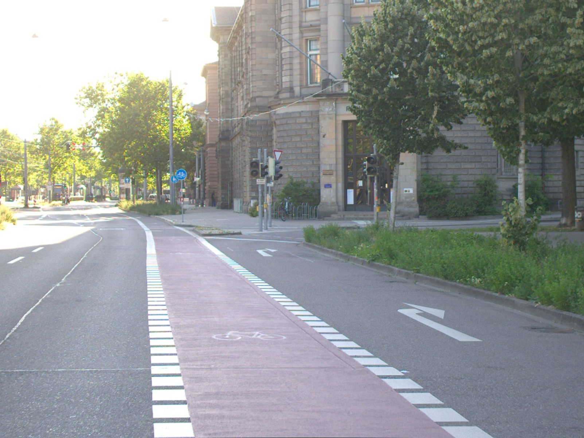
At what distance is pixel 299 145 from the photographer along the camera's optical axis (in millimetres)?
72647

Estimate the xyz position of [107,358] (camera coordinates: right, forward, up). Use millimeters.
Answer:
(-1683, 11423, -1269)

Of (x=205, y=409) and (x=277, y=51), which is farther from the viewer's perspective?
(x=277, y=51)

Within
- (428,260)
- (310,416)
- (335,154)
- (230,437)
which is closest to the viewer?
(230,437)

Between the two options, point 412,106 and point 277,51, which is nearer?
point 412,106

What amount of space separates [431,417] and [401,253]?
18.4 m

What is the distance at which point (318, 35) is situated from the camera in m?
72.4

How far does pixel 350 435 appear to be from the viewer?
26.2 feet

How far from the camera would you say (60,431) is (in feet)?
26.0

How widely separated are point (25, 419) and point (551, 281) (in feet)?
35.8

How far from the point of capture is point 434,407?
9.06 meters

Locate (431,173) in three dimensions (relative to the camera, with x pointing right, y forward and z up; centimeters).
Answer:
(752, 6760, 243)

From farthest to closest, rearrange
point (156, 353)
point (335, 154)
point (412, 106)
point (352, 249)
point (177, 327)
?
1. point (335, 154)
2. point (412, 106)
3. point (352, 249)
4. point (177, 327)
5. point (156, 353)

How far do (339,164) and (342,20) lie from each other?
324 inches

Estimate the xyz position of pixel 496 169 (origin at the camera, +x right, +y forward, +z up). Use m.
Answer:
(11.31, 69.10, 2.71)

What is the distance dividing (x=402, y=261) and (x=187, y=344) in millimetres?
14507

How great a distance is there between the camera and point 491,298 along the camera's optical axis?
63.3 ft

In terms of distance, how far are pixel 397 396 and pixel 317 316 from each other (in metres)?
6.39

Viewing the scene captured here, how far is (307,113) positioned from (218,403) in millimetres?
63485

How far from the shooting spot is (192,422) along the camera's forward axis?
8.24 meters

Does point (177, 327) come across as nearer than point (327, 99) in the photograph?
Yes

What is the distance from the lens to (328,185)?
71212 mm

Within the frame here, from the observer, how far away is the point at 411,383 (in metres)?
10.2
